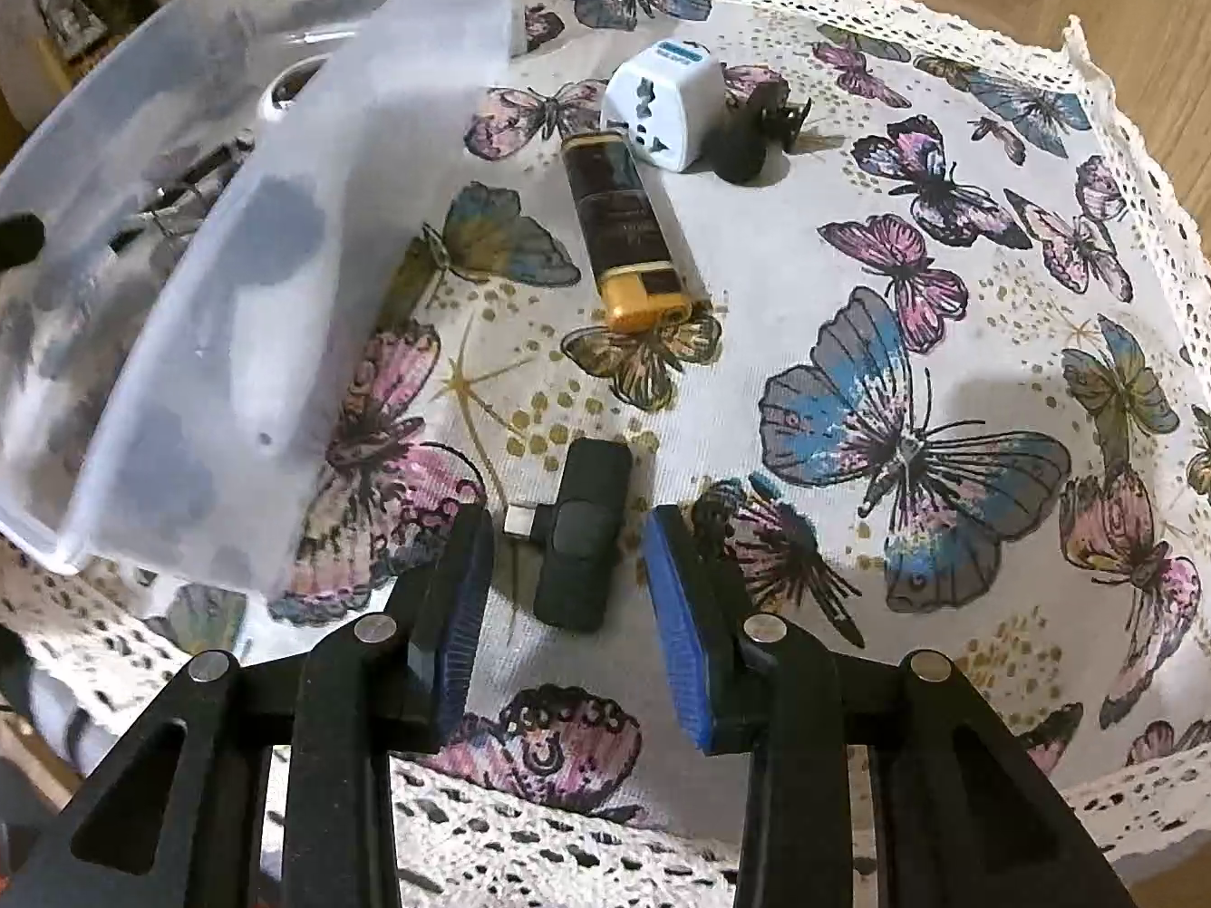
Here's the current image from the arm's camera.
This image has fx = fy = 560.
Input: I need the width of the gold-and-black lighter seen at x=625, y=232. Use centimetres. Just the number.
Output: 2.3
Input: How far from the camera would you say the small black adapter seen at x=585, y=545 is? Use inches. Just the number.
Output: 4.7
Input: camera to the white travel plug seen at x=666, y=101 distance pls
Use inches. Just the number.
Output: 6.3
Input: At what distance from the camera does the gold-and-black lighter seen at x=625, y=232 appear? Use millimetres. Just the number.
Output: 157
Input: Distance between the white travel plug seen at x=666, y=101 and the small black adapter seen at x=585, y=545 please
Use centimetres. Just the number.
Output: 13.4
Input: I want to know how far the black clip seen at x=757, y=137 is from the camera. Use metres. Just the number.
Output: 0.173
